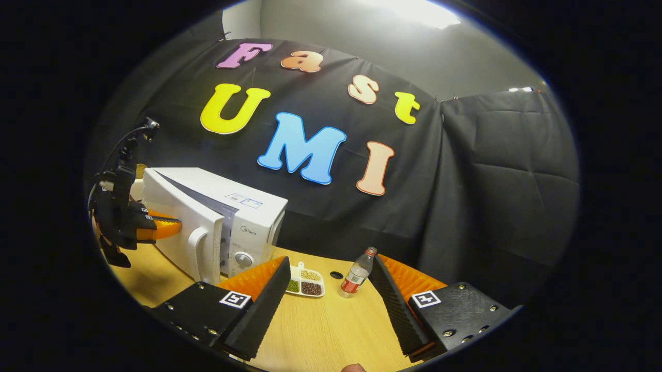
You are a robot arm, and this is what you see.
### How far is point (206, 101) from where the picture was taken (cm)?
The camera is 54 centimetres from point (206, 101).

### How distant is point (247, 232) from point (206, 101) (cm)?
That's roughly 82 centimetres.

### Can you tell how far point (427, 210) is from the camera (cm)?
Its depth is about 80 centimetres.

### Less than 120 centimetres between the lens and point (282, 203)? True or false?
True

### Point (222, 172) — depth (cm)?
Estimated at 62 centimetres.

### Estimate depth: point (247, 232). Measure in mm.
Roughly 284 millimetres.

